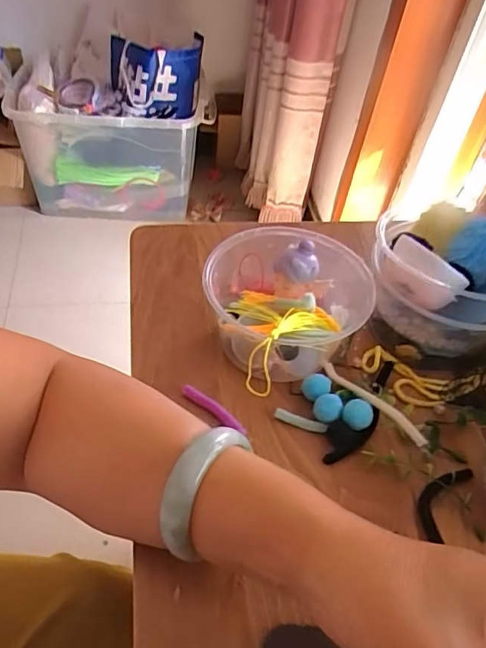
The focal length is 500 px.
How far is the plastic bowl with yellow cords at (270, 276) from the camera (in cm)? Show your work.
Edges: (204, 293), (376, 293)
Physical size: about 12.7 cm
Size in the image = 376 - 204 = 172 px
Distance = focal length * physical size / size in the image = 500 * 12.7 / 172 = 36.9 cm
